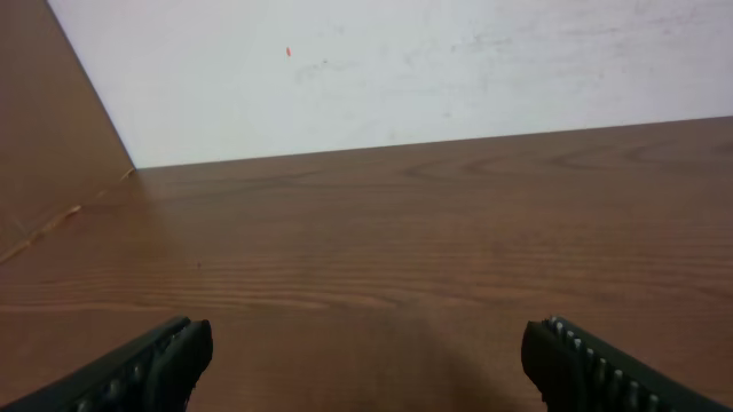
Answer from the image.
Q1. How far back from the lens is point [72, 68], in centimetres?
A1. Estimated at 58.9 cm.

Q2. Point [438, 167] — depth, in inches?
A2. Depth: 21.0 in.

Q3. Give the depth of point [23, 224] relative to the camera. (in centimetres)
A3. The depth is 50.9 cm.

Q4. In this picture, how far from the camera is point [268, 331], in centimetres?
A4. Somewhere near 31.9 cm.

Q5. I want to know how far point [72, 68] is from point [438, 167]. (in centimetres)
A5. Roughly 59.9 cm in a straight line.

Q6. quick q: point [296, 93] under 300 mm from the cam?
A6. No.

